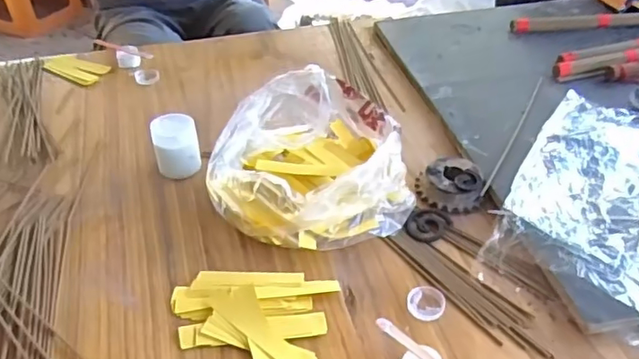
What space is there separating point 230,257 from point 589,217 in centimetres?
38.9

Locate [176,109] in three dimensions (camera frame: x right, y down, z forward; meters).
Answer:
(-0.213, -0.104, 0.839)

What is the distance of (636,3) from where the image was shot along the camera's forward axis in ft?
3.370

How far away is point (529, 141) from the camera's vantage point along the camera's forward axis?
2.359 ft

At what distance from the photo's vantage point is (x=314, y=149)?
737mm

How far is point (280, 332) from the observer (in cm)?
53.7

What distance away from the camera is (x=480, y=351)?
1.732 feet

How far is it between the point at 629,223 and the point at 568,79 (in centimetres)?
33.1

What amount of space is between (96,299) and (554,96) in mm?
655

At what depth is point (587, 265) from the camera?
0.564 meters

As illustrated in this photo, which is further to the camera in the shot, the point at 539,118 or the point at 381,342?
the point at 539,118

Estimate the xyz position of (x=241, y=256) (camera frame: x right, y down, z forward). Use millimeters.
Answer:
(-85, 84, 616)

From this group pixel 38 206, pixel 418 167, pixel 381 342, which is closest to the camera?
pixel 381 342

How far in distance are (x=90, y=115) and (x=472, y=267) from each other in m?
0.568

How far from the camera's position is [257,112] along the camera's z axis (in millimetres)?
691

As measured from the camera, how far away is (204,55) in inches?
37.17

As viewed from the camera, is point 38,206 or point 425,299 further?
point 38,206

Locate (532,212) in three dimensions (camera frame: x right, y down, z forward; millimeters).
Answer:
(230, 36, 605)

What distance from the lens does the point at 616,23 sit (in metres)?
1.005

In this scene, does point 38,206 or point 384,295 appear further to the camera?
point 38,206

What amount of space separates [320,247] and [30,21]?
1.674 metres

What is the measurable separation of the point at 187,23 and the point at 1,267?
761 millimetres

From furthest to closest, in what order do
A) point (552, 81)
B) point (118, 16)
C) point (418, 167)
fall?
point (118, 16), point (552, 81), point (418, 167)
